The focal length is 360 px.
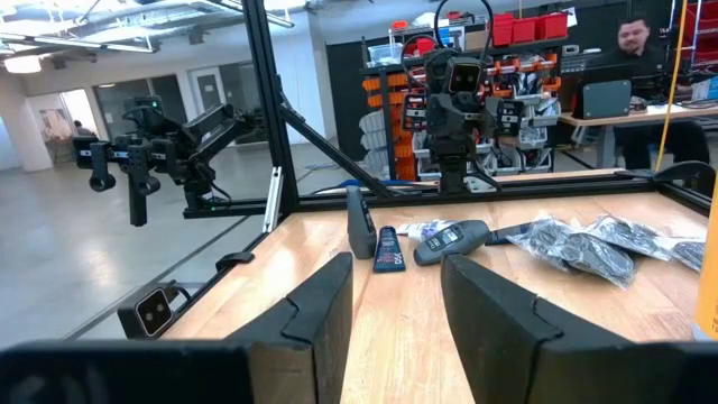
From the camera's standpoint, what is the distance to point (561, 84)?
86.86 inches

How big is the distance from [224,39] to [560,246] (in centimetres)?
553.2

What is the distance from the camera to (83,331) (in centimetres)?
203.0

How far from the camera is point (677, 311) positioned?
0.356 metres

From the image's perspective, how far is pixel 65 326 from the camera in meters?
2.110

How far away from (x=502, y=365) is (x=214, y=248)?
10.555 ft

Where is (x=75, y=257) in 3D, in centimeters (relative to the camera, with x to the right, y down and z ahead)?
(-248.2, 46.0, 313.0)

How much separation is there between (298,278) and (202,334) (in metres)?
0.146

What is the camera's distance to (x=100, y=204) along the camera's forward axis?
461.4 cm

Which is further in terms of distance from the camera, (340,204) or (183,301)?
(340,204)

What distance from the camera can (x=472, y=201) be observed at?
736mm

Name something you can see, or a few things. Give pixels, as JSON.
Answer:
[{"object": "clear-wrapped packets", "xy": [583, 244]}]

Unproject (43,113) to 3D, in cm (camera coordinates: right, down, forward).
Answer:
(-427.5, -122.1, 483.8)

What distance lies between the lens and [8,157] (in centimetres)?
461.1

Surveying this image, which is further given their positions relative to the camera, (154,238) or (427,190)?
(154,238)

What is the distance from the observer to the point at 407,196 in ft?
2.501

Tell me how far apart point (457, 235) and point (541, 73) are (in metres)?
2.169

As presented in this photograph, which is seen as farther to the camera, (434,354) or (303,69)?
(303,69)
